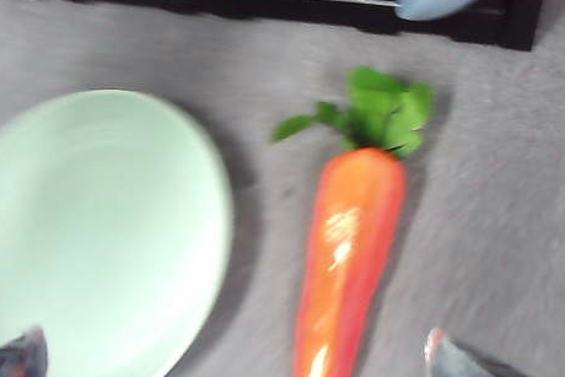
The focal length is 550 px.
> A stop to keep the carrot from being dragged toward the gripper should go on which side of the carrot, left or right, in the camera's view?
Left
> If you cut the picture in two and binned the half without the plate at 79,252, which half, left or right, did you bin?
Right
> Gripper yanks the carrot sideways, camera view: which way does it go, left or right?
Left
